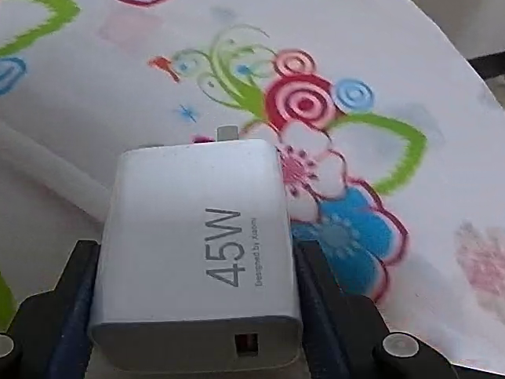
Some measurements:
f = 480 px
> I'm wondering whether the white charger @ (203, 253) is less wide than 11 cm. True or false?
True
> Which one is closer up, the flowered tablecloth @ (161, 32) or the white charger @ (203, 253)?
white charger
